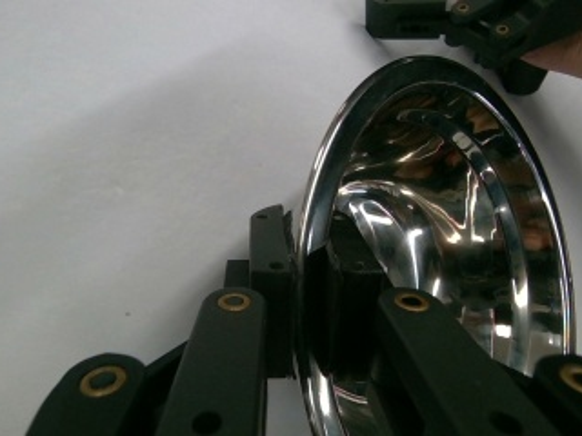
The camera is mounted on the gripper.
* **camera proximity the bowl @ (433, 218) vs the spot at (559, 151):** The bowl @ (433, 218)
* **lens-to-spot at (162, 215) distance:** 142 mm
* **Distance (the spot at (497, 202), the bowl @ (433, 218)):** 30 mm
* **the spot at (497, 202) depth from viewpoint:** 185 mm
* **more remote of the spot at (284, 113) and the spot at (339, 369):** The spot at (284, 113)
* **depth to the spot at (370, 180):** 169 mm
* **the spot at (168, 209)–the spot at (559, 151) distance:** 299 mm
